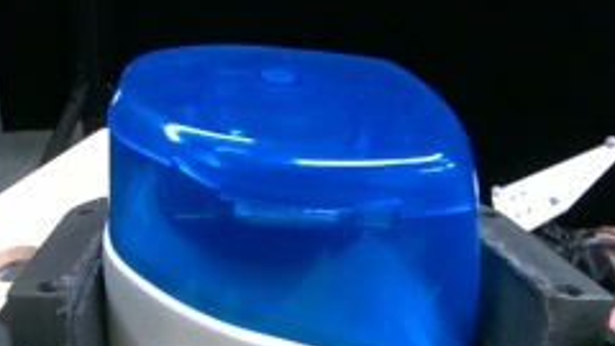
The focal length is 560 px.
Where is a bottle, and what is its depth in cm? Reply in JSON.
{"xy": [293, 242], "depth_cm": 6.6}
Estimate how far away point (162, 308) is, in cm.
7.2
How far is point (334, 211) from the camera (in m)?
0.07
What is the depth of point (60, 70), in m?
1.53
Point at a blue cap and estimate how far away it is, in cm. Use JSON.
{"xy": [295, 203], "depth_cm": 6.5}
